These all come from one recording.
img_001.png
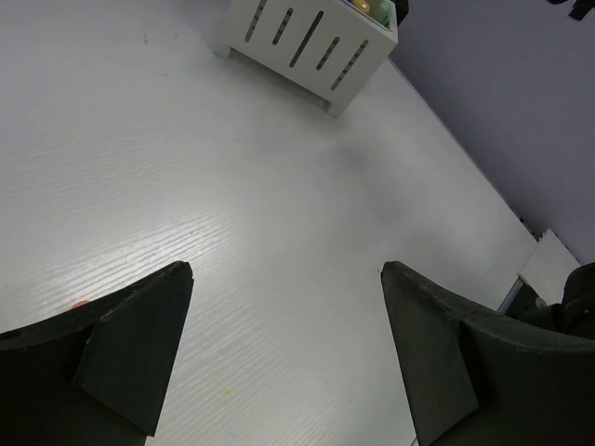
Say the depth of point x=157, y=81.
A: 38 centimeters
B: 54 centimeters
A
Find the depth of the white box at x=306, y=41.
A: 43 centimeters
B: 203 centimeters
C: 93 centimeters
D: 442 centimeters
A
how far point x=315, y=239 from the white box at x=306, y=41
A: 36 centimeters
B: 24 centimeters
B
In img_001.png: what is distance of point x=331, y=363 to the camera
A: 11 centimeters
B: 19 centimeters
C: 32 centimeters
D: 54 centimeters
C
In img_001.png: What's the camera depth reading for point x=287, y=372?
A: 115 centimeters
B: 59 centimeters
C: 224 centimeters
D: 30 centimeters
D
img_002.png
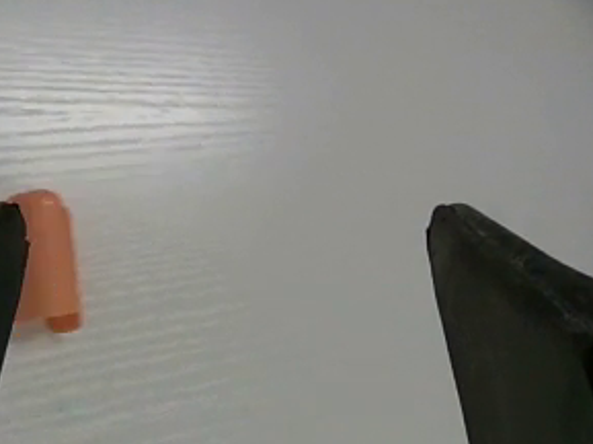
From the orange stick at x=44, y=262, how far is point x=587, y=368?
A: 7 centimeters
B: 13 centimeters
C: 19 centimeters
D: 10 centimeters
C
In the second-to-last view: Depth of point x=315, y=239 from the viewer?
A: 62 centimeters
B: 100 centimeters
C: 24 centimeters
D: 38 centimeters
D
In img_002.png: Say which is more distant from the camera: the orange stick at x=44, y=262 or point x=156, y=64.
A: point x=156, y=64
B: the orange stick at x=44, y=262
A
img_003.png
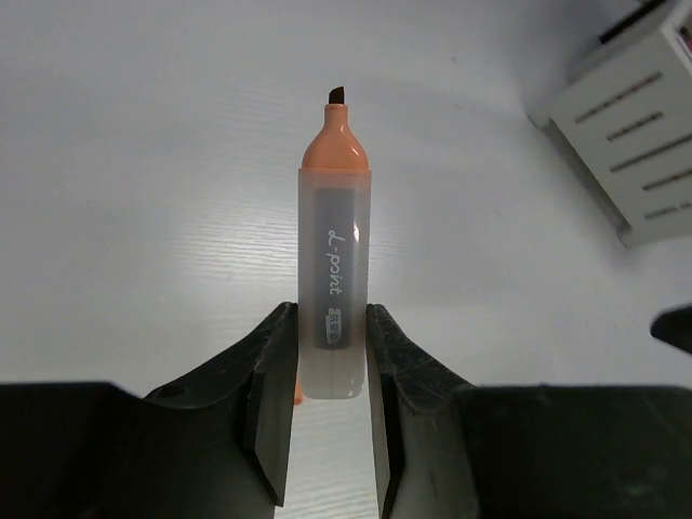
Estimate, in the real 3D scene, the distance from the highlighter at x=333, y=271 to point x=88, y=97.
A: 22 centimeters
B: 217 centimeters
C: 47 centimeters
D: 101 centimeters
A
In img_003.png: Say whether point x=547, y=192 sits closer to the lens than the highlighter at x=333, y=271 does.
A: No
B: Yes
A
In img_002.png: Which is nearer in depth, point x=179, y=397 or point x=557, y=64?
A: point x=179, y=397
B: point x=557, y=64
A
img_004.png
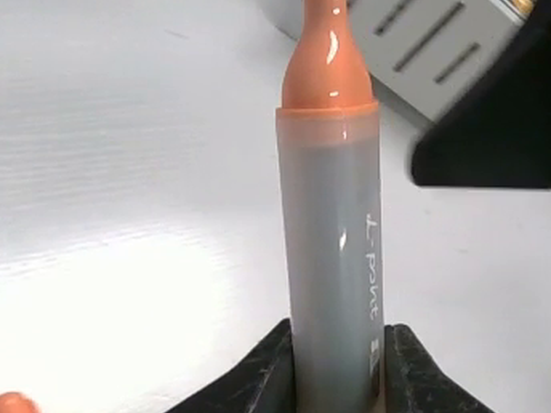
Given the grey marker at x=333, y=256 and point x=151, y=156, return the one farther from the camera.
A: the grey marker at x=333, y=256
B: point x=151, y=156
B
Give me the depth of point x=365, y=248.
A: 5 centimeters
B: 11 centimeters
B
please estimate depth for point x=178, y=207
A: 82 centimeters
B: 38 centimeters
B
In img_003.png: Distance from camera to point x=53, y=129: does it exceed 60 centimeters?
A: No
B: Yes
A
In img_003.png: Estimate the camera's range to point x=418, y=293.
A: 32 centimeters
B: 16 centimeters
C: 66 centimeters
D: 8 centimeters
A
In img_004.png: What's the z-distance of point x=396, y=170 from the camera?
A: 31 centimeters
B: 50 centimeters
B
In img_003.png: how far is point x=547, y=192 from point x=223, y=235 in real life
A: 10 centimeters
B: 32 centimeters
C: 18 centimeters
B
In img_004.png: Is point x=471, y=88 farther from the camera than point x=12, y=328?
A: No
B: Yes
A
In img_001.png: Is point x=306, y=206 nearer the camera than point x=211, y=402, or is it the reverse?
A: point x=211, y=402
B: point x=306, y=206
A
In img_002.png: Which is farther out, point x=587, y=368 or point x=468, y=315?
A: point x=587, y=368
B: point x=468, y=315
B
